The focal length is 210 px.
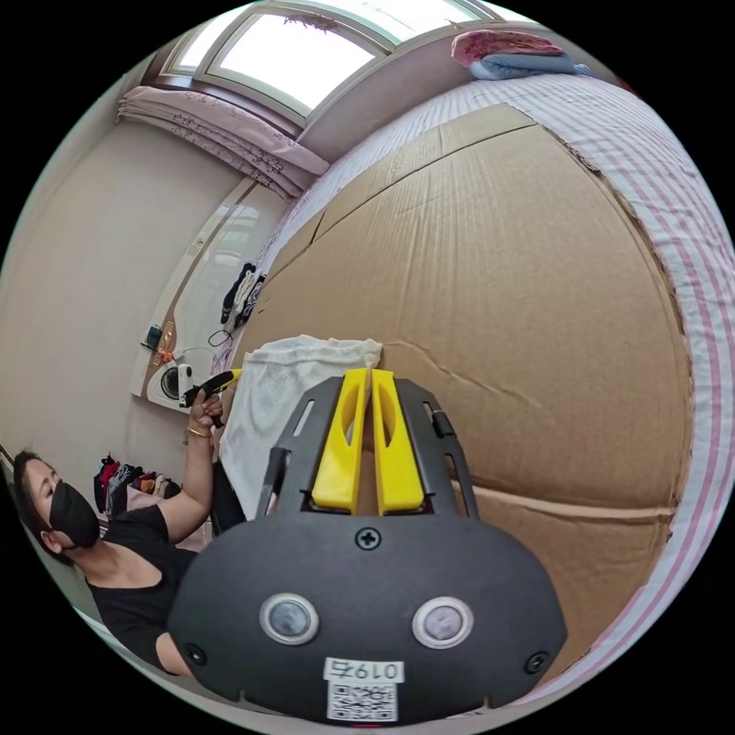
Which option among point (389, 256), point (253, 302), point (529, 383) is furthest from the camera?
point (253, 302)

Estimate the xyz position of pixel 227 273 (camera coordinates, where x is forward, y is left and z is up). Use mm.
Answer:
(3585, 2955, 2175)

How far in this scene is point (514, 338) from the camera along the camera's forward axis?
1.073 ft

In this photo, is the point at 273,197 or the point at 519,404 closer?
the point at 519,404

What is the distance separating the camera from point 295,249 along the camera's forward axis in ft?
6.149

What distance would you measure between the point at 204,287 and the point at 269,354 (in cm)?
385.6

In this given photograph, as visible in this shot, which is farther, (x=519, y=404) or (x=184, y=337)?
(x=184, y=337)

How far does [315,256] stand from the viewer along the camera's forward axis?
51.57 inches

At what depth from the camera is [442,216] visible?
547mm

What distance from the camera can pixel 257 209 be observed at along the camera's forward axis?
12.551 feet

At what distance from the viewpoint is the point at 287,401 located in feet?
2.762

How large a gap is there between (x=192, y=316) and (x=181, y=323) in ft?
0.837

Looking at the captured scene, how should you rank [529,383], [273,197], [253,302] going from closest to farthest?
1. [529,383]
2. [253,302]
3. [273,197]

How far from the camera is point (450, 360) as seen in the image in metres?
0.415

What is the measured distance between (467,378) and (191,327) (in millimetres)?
4633

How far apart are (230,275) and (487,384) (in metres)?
4.995

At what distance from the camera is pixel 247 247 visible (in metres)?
3.815

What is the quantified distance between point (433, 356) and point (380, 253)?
0.524m

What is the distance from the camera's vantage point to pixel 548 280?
29.0cm

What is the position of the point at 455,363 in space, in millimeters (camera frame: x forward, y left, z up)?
(406, -180, 28)

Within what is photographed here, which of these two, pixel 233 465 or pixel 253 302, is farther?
pixel 253 302

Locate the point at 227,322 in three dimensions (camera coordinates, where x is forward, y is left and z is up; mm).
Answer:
(3010, 2332, 904)

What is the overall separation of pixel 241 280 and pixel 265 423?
8.849 ft
